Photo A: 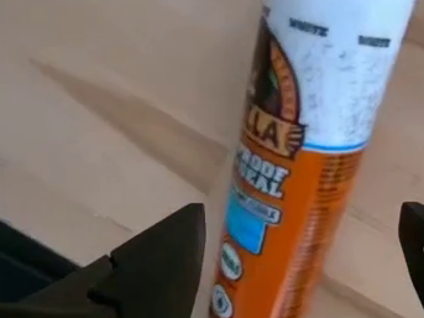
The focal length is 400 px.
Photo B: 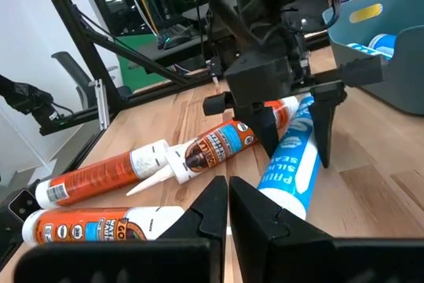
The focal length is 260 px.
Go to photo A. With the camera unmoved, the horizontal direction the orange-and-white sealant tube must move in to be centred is left.
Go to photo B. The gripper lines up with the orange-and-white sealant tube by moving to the left.
